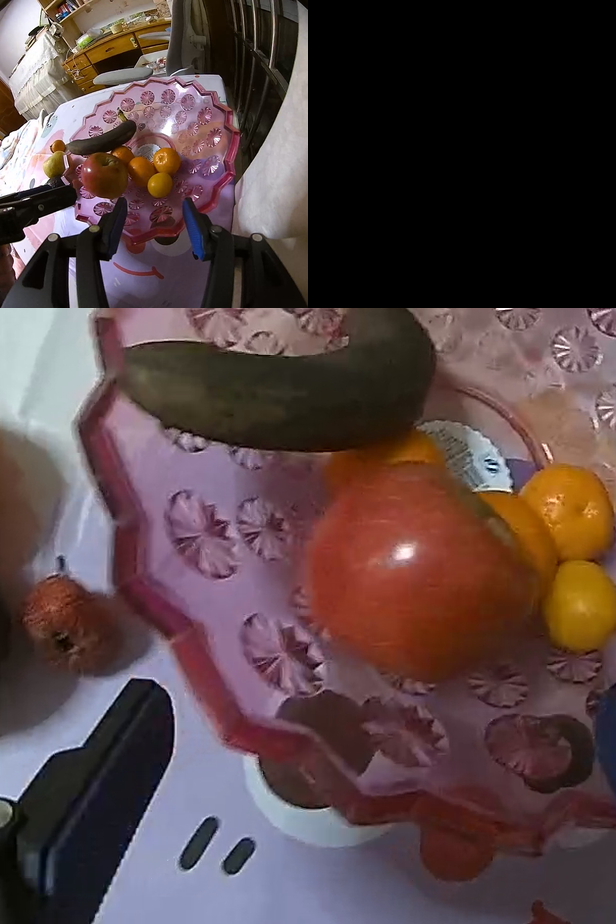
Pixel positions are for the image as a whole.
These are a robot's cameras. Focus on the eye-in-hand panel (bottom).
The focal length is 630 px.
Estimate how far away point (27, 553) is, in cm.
20.6
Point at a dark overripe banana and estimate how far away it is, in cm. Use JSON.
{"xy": [279, 390], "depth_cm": 16.4}
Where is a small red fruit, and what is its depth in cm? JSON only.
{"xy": [67, 621], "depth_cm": 17.9}
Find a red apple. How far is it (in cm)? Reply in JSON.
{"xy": [417, 578], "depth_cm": 15.7}
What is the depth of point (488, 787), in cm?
16.6
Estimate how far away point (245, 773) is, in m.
0.206
